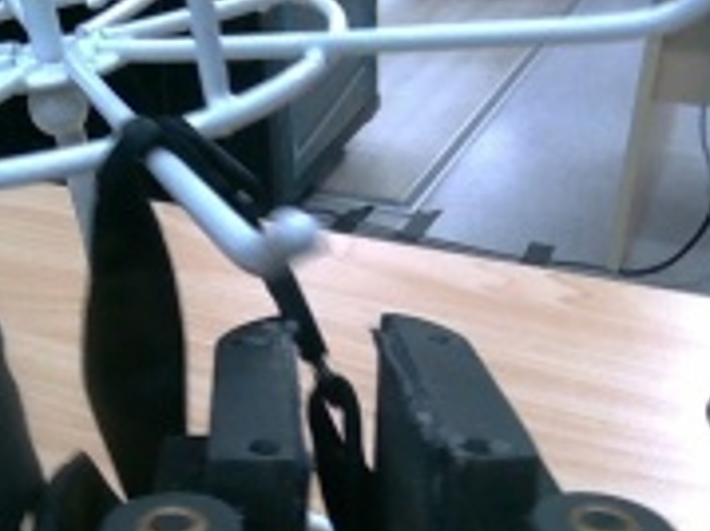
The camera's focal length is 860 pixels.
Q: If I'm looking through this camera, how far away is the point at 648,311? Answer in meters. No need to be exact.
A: roughly 0.42 meters
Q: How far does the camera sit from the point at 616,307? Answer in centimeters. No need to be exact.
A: roughly 43 centimeters
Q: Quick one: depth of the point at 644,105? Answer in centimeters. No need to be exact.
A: roughly 146 centimeters
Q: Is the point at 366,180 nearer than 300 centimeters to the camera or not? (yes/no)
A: yes
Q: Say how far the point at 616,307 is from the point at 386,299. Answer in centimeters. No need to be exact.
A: roughly 11 centimeters
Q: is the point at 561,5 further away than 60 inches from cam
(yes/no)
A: yes
